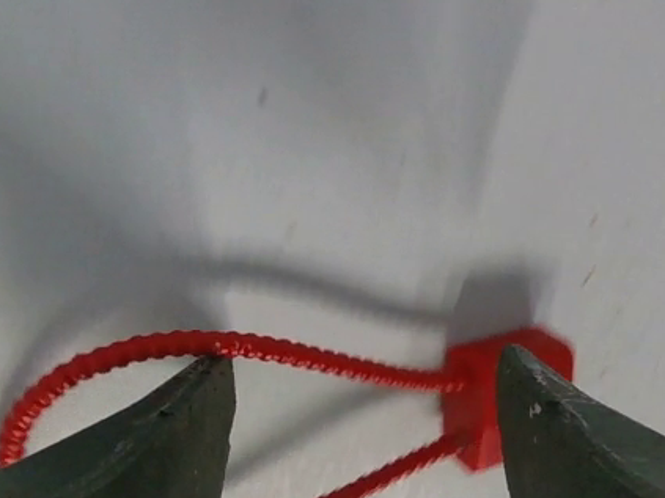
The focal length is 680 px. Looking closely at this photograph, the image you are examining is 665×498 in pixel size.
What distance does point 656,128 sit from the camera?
17.8 cm

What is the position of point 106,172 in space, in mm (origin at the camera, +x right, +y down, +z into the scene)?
(-41, -14, 127)

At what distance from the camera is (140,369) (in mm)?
145

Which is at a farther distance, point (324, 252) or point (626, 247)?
point (626, 247)

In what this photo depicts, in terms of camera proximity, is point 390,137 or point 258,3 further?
point 390,137

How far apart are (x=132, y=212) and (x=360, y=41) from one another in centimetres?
5.6

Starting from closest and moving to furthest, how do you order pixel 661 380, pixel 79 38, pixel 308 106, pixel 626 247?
pixel 79 38, pixel 308 106, pixel 626 247, pixel 661 380

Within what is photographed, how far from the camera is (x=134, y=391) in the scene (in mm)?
146

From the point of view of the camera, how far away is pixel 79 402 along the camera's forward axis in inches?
5.59

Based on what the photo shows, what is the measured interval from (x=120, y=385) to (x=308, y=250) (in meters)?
0.049

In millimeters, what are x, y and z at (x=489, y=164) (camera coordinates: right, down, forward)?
(38, -20, 160)

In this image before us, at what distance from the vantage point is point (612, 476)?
0.076m

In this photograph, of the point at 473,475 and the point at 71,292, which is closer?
the point at 71,292

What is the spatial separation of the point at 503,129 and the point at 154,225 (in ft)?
0.269

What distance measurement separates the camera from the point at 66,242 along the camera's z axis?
12.9 cm

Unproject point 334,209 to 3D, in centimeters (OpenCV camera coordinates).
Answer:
(0.1, -0.8, 14.8)

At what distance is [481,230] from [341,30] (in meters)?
0.062

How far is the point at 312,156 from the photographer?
0.464ft

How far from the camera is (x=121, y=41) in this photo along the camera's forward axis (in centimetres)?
11.9

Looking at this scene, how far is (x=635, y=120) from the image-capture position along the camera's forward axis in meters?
0.174

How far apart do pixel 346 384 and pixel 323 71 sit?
0.252 feet

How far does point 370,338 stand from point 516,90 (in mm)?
68

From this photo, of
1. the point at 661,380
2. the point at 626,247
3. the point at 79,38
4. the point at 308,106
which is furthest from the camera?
the point at 661,380
